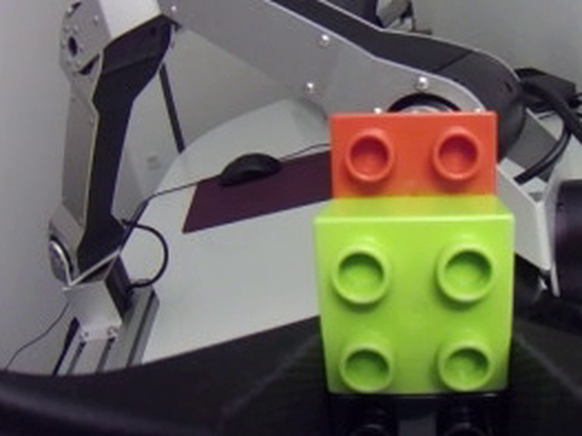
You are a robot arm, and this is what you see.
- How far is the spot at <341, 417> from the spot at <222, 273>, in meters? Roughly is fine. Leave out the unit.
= 0.60
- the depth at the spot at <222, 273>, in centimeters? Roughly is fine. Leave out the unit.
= 69
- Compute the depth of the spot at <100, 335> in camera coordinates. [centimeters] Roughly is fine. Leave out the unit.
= 53
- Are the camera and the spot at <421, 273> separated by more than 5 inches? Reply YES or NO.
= NO
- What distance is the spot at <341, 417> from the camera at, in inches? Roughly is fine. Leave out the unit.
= 4
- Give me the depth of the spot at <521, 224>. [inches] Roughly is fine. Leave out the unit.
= 8
